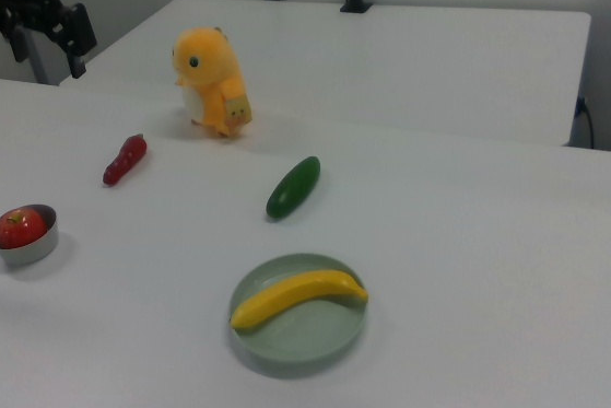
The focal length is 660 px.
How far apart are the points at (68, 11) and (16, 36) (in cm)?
12.5
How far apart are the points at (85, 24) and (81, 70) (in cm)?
6.8
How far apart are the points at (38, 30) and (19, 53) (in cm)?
7.4
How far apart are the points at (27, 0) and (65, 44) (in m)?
0.072
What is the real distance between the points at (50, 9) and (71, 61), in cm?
7.4
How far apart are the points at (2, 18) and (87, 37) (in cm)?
13.8
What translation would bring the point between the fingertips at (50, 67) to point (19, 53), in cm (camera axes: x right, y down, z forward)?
-4.3, -1.9, 0.0
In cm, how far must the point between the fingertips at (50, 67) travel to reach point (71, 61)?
5.7
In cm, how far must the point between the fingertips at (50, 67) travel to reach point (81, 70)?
5.7
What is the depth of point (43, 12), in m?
0.814
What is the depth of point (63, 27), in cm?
84.9
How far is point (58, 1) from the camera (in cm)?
81.5
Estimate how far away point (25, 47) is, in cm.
90.2
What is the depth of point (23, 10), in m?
0.827
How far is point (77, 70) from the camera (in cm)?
86.3
